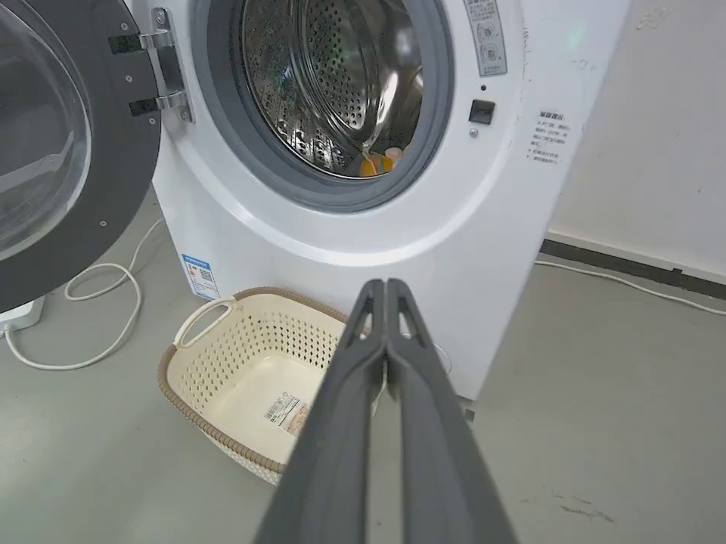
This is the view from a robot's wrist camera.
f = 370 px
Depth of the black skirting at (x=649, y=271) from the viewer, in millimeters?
~883 mm.

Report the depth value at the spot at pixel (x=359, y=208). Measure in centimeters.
~50.4 cm.

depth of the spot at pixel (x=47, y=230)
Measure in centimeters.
~39.3 cm.

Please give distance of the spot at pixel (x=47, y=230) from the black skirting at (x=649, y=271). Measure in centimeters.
~115.9 cm.

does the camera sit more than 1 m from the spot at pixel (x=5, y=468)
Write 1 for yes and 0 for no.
0

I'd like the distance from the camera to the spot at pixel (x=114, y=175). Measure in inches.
~19.1 in.

